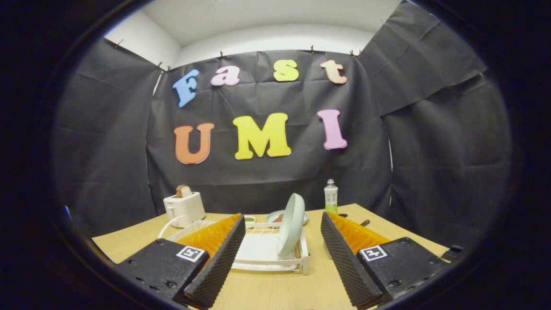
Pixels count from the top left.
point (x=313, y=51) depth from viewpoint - 102.3 centimeters
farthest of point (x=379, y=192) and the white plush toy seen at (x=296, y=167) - Not in the image
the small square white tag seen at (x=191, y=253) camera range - 5.8 centimeters
